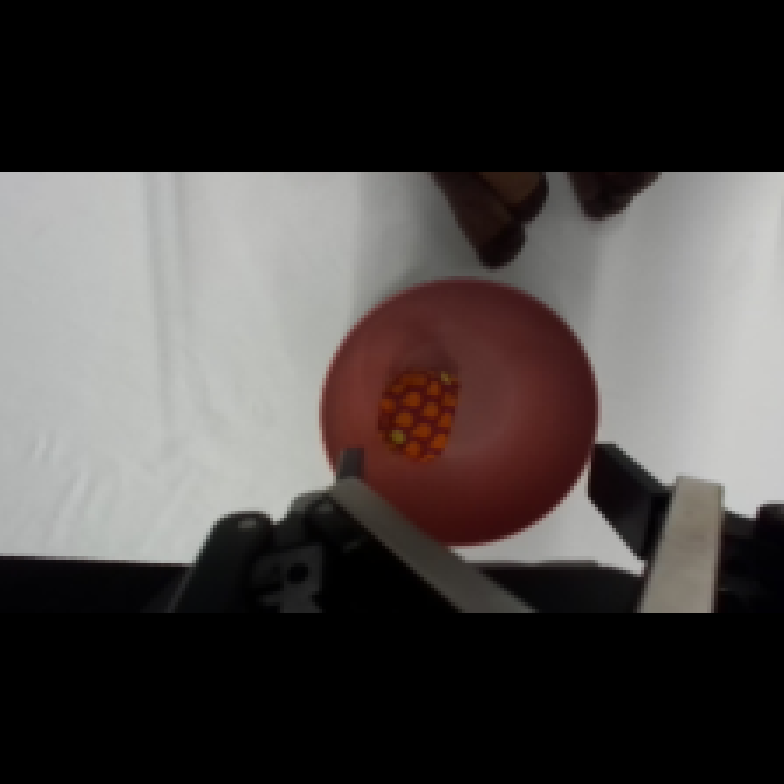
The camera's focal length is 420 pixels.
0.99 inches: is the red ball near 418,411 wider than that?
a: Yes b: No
a: Yes
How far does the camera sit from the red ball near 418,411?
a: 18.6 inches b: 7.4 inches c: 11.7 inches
c: 11.7 inches
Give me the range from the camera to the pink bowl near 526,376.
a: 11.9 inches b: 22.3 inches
a: 11.9 inches
